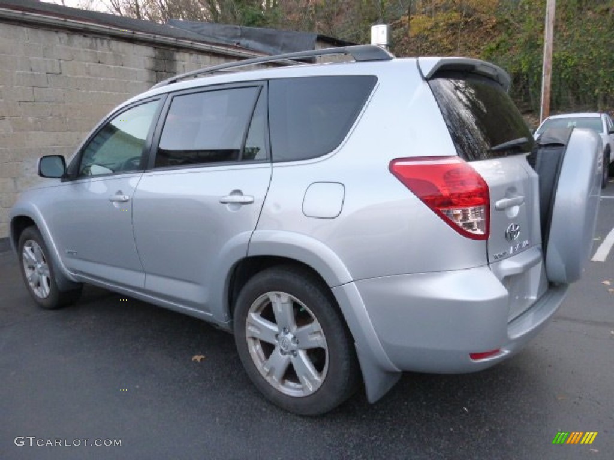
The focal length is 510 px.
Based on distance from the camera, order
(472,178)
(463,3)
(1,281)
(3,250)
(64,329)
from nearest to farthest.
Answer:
1. (472,178)
2. (64,329)
3. (1,281)
4. (3,250)
5. (463,3)

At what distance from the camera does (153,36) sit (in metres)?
8.80

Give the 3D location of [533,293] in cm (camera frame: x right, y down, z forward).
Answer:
(116, 33, 261)

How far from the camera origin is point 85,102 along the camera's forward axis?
26.1ft

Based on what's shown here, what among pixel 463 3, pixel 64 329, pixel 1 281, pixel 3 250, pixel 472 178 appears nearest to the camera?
pixel 472 178

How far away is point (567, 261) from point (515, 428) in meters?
0.90

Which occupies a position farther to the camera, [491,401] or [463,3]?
[463,3]

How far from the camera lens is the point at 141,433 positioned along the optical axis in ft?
8.87

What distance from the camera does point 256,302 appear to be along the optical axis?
280cm

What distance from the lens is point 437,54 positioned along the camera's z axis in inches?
893

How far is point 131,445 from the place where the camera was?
261 cm

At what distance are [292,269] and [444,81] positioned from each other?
3.95 ft

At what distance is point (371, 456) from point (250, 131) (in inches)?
72.6

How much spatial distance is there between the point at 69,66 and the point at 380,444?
7375mm

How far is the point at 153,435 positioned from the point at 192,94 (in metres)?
2.07

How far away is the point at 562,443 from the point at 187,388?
2096 mm

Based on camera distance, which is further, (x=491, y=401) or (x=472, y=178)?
(x=491, y=401)

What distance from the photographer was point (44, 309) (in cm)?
461

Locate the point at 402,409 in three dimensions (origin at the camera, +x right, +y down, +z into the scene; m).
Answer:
(0.53, 1.00, 2.84)

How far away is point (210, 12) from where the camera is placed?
2367cm

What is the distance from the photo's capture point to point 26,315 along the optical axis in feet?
14.7

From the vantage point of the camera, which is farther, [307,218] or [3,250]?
[3,250]

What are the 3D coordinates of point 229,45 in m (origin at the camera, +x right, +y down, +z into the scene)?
(-1.72, -4.10, 11.30)
